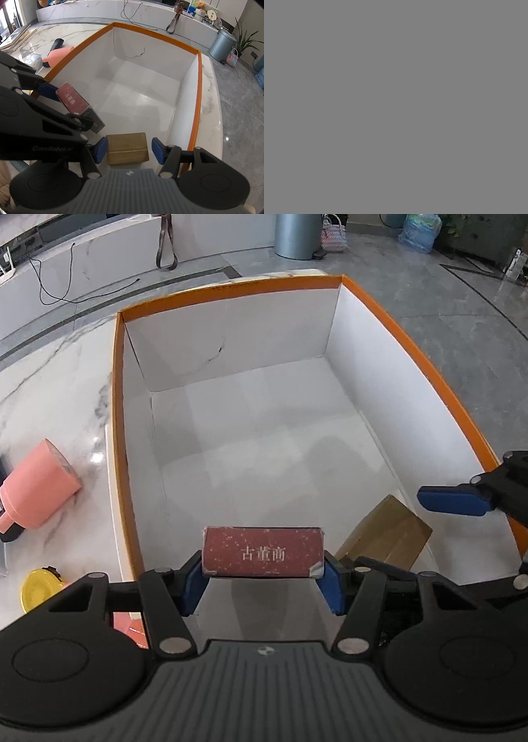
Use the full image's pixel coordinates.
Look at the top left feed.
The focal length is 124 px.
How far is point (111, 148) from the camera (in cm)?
15.8
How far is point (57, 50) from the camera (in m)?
0.26
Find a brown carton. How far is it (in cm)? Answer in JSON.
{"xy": [127, 150], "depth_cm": 15.9}
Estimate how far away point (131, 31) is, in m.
0.24
